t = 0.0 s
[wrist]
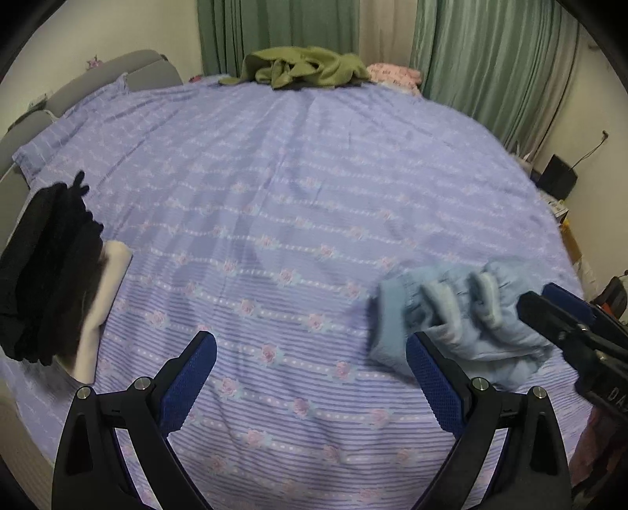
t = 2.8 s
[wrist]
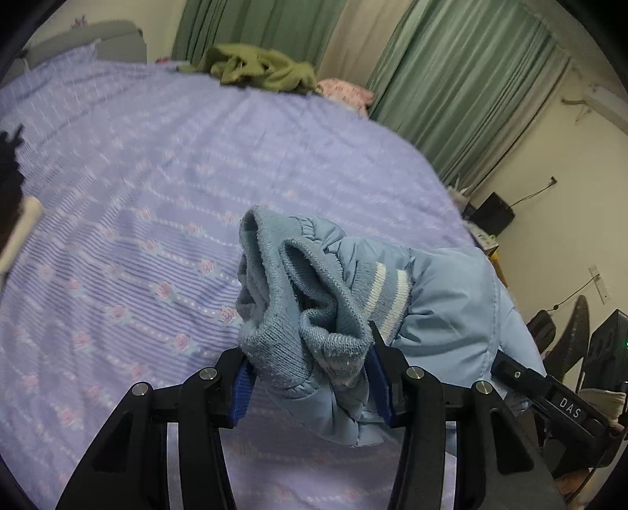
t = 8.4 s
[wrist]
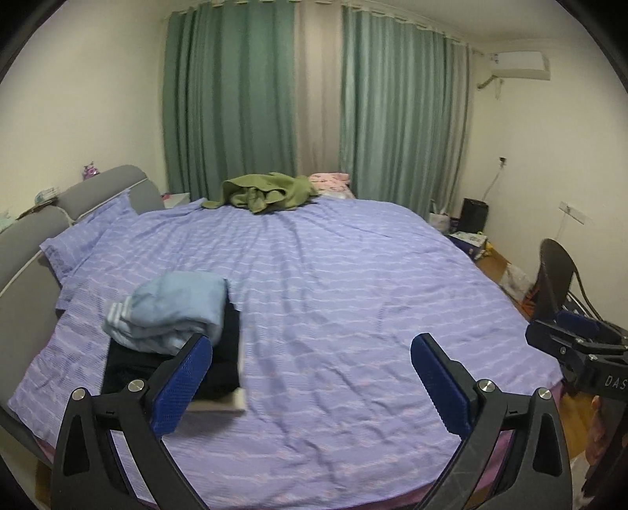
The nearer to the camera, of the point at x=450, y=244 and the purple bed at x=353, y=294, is the purple bed at x=353, y=294.
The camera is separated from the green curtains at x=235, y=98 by 71.3 inches.
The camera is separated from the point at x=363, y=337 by 24.5 inches.
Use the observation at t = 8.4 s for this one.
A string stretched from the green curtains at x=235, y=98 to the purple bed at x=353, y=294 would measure 85.4 inches.
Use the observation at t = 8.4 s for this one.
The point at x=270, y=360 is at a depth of 21.7 inches.
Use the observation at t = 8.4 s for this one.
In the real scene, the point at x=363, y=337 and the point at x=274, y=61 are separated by 94.6 inches, point to point.
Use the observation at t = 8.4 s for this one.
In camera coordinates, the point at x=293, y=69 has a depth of 67.0 inches.
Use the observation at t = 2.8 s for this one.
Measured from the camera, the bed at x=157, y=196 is 12.5 inches away.
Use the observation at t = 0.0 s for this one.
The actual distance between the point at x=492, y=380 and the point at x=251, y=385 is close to 11.6 inches.
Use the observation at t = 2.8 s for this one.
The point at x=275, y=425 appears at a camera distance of 8.4 inches.
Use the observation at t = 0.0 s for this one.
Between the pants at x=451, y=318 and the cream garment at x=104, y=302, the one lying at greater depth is the cream garment.
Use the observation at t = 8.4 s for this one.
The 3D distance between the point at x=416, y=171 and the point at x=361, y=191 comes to 28.6 inches.
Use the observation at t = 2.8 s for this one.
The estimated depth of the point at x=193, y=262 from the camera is 11.1 inches.
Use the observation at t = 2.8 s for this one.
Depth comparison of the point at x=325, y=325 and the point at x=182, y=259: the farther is the point at x=182, y=259.
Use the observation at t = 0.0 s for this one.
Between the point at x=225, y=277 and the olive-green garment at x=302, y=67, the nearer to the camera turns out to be the point at x=225, y=277.
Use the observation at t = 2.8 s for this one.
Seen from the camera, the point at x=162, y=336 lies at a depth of 8.7 inches.
